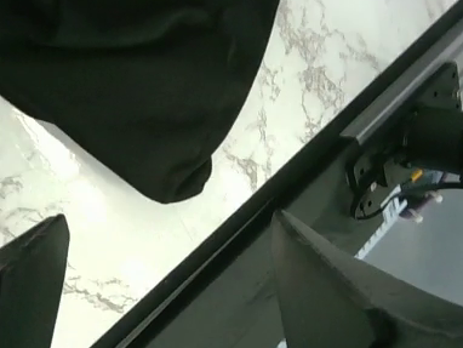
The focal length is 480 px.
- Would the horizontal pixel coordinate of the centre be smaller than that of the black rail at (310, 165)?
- Yes
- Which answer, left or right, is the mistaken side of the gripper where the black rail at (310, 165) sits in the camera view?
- Left
